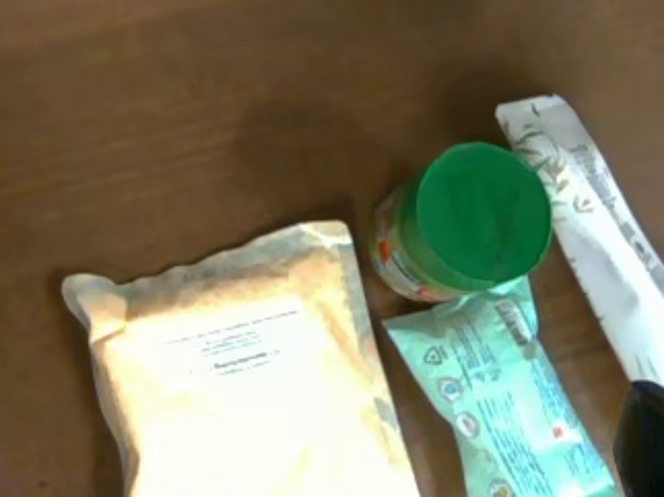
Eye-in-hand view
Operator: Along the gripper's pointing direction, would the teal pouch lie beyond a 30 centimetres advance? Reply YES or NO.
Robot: NO
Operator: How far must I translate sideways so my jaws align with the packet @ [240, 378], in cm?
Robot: left 2.4 centimetres
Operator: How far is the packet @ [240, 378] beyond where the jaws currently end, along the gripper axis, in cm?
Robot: 18.0 centimetres
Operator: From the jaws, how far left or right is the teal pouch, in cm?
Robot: right 12.1 centimetres
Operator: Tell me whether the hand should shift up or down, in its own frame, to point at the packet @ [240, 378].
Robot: down
